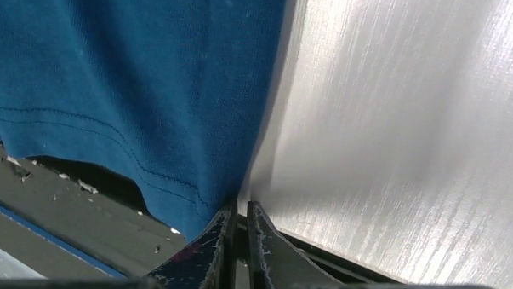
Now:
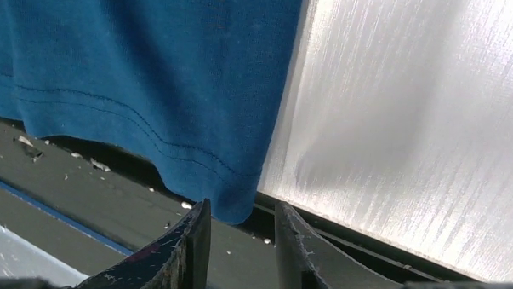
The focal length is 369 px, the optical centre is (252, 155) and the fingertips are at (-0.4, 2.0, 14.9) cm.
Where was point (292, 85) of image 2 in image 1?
[274, 111]
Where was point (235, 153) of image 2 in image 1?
[209, 184]
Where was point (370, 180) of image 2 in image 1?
[366, 209]
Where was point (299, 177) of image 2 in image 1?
[289, 205]
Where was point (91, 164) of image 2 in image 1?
[79, 185]
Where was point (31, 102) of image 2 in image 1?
[10, 122]
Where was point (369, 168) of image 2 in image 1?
[365, 197]
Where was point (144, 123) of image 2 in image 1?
[125, 144]
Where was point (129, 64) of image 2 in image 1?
[106, 84]
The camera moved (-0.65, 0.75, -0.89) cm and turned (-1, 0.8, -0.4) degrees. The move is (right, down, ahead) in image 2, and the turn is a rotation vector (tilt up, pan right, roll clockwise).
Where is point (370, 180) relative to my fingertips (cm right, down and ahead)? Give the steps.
Match in image 1: (366, 209)
Lens distortion: small
Without the rotation = (366, 209) rotated by (1, -0.8, 0.4) degrees = (360, 203)
Shift in y = 203 - 180 = 23 px
Pixels from centre = 203 - 155 = 48 px
Depth = (focal length * move down - pixels from centre * move ahead) / shift = (369 * 0.75 - 48 * (-0.89)) / 23 = (276.75 - (-42.72)) / 23 = 319.47 / 23 = 13.9 cm
Right of the camera = (x - centre x) * depth / focal length = (370 - 252) * 13.9 / 369 = 4.4 cm
Down from the camera = (y - centre y) * depth / focal length = (180 - 155) * 13.9 / 369 = 0.9 cm
From the fingertips = (right, down, depth) - fingertips = (4.4, 0.9, 13.9) - (-0.4, 2.0, 14.9) = (4.8, -1.1, -1.0) cm
If I closed now, would that point be between the fingertips? maybe
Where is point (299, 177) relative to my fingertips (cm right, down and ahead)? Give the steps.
Match in image 1: (289, 205)
Lens distortion: small
Without the rotation = (289, 205) rotated by (1, -0.8, 0.4) degrees = (283, 199)
Shift in y = 199 - 177 = 22 px
Pixels from centre = 199 - 155 = 44 px
Depth = (focal length * move down - pixels from centre * move ahead) / shift = (369 * 0.75 - 44 * (-0.89)) / 22 = (276.75 - (-39.16)) / 22 = 315.91 / 22 = 14.4 cm
Right of the camera = (x - centre x) * depth / focal length = (299 - 252) * 14.4 / 369 = 1.8 cm
Down from the camera = (y - centre y) * depth / focal length = (177 - 155) * 14.4 / 369 = 0.9 cm
From the fingertips = (right, down, depth) - fingertips = (1.8, 0.9, 14.4) - (-0.4, 2.0, 14.9) = (2.2, -1.1, -0.5) cm
If I closed now, would that point be between the fingertips? maybe
